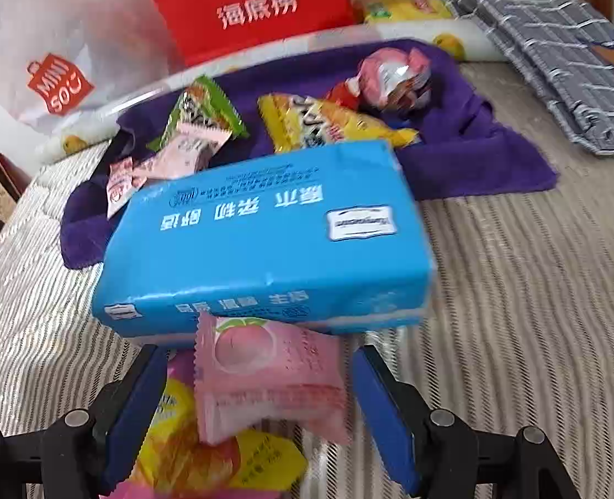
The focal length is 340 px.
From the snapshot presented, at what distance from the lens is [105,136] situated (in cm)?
38.0

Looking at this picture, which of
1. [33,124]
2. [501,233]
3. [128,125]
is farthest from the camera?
[33,124]

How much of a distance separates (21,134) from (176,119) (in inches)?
22.76

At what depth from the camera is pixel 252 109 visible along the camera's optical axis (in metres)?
0.33

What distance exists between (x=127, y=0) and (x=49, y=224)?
35.3cm

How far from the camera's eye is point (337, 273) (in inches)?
4.89

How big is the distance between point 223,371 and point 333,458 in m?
0.07

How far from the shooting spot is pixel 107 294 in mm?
139

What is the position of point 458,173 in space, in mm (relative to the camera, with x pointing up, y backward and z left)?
(47, -195, -96)

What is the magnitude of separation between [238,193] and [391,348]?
0.10 metres

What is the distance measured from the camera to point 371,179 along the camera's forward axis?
0.485 ft

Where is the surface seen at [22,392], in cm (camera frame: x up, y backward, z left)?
(-10.9, -17.4, 21.2)

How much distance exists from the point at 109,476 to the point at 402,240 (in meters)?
0.12

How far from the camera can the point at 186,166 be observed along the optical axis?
0.23 meters

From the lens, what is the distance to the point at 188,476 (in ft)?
0.31

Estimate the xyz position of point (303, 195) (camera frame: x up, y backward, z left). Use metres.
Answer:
(0.023, -0.147, 0.001)

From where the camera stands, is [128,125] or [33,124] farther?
[33,124]

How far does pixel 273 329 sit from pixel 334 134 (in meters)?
0.12

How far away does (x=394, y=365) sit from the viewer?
0.15 m

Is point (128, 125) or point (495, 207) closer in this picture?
point (495, 207)

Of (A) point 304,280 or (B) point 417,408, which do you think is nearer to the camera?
(B) point 417,408

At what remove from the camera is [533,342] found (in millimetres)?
142

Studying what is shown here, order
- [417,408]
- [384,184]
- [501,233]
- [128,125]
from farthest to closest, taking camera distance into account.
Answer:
[128,125]
[501,233]
[384,184]
[417,408]
